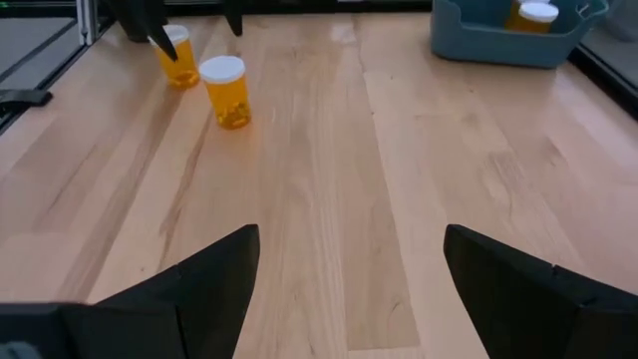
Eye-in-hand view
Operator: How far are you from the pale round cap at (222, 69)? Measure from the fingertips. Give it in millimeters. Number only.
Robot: 271
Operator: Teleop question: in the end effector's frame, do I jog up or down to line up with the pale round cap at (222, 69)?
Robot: up
